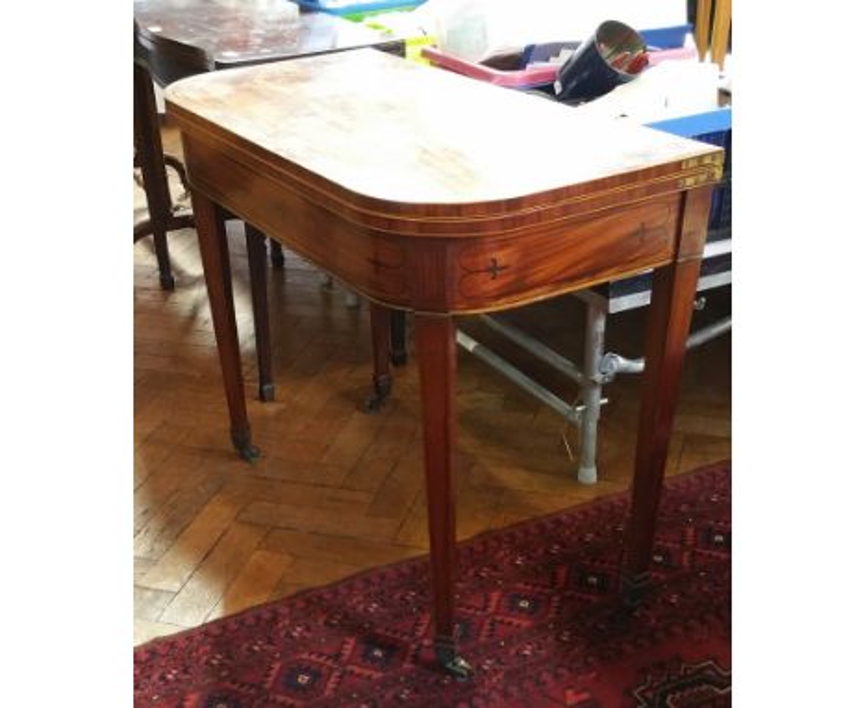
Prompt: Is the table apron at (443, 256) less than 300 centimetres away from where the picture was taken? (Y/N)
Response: Y

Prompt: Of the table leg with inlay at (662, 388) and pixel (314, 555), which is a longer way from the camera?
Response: pixel (314, 555)

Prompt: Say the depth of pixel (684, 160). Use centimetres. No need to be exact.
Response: about 221 centimetres

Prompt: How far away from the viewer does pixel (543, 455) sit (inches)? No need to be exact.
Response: about 123 inches

